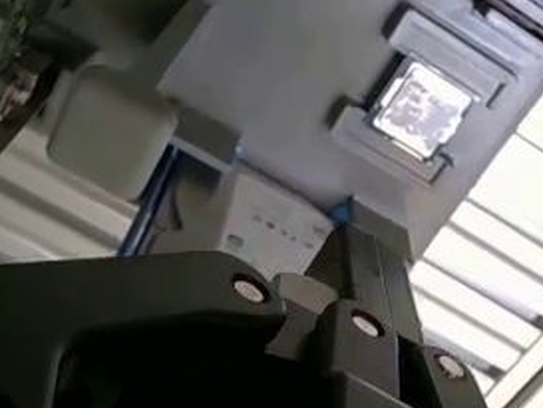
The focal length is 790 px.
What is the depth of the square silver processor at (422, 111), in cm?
35.2
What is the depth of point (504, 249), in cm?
39.7
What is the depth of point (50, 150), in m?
0.220
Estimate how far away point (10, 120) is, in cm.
27.8
